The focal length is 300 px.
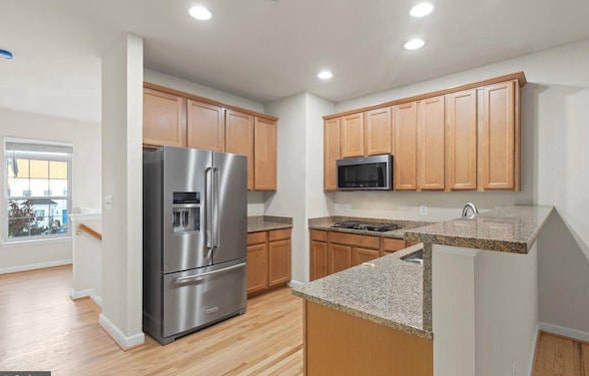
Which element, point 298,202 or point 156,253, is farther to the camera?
point 298,202

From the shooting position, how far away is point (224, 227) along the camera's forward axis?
10.2 ft

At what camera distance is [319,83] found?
376 centimetres

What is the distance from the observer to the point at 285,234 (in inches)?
163

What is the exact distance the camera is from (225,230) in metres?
3.13

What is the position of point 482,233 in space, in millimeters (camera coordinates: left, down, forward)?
(-565, 137, 865)

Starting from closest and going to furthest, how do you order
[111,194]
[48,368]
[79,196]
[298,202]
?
[48,368], [111,194], [298,202], [79,196]

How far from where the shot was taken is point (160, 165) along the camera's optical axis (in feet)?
8.87

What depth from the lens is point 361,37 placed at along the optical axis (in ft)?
8.61

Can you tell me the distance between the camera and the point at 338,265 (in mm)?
3766

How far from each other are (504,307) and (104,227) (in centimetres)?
335

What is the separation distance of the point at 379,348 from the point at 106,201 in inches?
116

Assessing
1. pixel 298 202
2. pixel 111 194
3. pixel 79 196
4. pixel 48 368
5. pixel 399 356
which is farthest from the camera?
pixel 79 196

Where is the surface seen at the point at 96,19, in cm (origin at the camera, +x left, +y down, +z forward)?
(158, -135, 242)

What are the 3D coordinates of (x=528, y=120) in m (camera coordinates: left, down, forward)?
(-2.34, -0.68, 2.87)

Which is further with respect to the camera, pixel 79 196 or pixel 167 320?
pixel 79 196

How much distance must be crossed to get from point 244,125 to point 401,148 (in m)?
2.07

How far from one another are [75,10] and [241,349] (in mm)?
2995

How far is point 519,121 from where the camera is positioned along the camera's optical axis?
2769 millimetres

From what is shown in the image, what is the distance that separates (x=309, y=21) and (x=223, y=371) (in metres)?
2.82

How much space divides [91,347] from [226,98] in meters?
3.15

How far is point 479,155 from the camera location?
116 inches

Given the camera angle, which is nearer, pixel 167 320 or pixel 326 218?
pixel 167 320
